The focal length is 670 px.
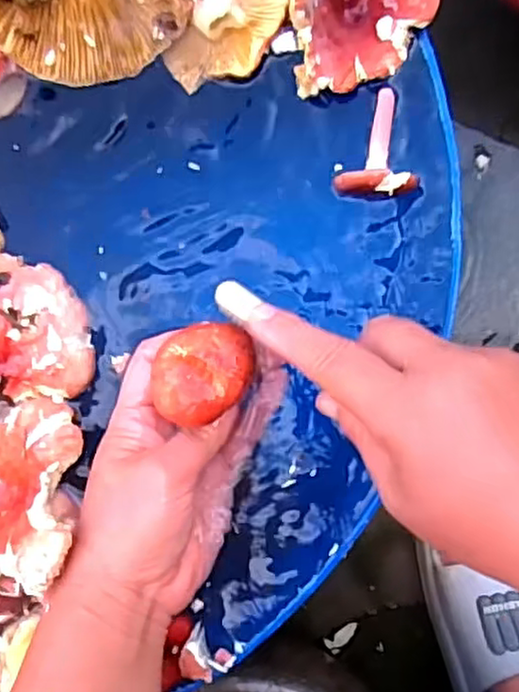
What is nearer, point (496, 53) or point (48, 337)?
point (48, 337)

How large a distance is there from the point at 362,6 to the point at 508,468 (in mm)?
241

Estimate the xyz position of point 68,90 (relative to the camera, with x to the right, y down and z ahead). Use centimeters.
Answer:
(-10.3, -13.7, 37.8)

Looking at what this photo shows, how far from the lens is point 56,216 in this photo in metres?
0.371

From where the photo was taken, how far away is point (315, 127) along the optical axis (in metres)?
0.358

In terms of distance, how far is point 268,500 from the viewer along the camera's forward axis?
351mm

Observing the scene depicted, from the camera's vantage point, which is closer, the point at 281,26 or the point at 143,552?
the point at 143,552

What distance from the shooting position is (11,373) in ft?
1.185

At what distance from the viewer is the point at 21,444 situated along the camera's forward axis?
0.356 meters

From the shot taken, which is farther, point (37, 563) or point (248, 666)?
point (248, 666)

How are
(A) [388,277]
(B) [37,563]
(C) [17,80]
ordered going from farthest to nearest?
(C) [17,80] → (A) [388,277] → (B) [37,563]

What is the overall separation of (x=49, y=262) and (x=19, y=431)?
0.093 meters

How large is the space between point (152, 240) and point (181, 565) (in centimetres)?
17.1

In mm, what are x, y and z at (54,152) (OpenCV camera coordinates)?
(-110, -103, 374)

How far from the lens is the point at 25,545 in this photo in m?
0.321

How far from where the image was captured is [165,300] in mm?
364

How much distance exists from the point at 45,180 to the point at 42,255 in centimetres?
4.0

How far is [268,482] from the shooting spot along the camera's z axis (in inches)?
13.84

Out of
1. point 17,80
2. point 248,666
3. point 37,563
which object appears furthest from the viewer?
point 248,666

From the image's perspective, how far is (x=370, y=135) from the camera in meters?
0.352

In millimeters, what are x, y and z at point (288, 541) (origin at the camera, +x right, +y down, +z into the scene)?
(16, 104, 349)

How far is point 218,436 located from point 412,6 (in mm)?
230

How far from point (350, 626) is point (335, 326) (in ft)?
1.023
